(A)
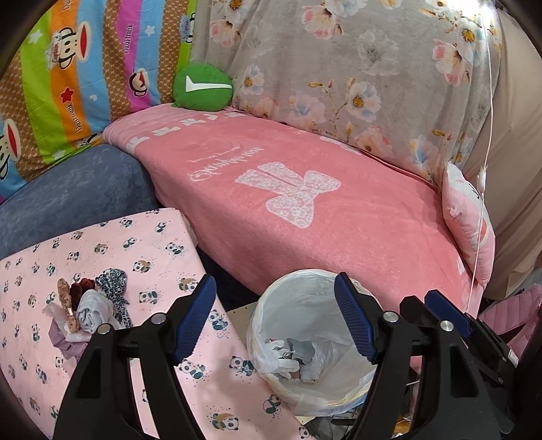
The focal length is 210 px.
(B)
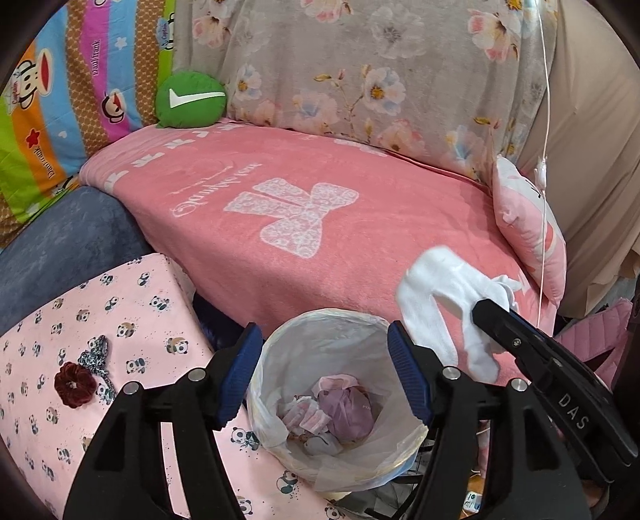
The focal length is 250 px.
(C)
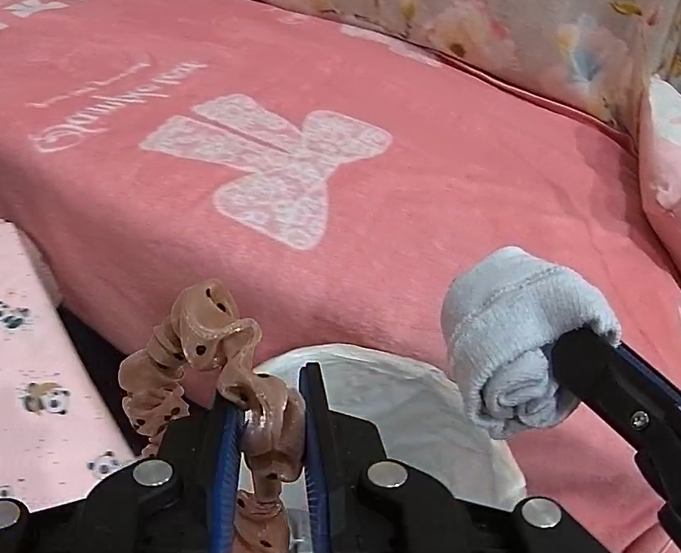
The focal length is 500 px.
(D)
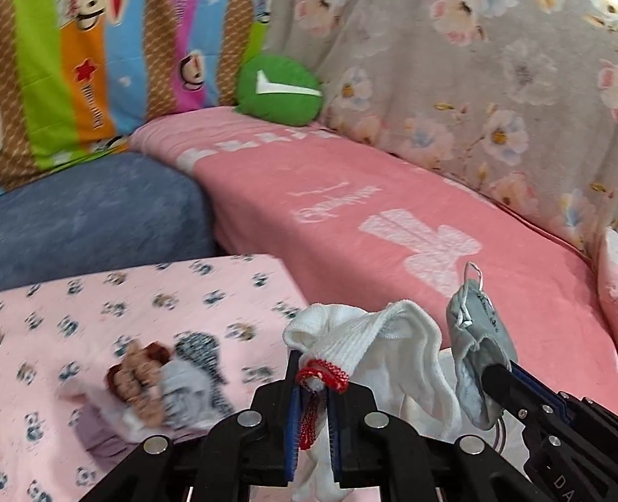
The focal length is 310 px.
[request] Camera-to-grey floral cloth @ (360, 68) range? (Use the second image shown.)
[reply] 62.8 cm
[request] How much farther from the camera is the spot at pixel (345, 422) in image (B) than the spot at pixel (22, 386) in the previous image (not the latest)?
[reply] 7.6 cm
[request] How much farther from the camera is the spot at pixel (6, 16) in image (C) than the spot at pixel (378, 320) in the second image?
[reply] 26.8 cm
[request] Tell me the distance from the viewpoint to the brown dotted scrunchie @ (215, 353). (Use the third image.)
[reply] 10.6 cm
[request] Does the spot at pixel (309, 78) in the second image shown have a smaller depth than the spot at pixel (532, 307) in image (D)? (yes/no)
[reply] No
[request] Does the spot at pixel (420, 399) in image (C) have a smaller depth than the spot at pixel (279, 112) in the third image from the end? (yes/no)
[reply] Yes
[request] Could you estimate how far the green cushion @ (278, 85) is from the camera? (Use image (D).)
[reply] 105.4 cm
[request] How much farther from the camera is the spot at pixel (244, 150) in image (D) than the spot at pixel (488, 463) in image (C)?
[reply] 40.4 cm
